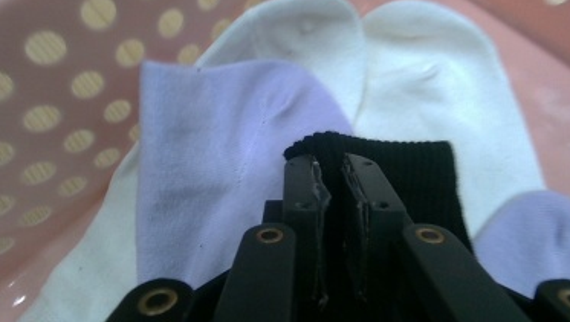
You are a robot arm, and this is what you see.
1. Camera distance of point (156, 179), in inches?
~4.3 in
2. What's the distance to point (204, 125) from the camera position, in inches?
~4.6 in
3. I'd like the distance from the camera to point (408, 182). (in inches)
~3.9 in
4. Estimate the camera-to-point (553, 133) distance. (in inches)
~5.4 in
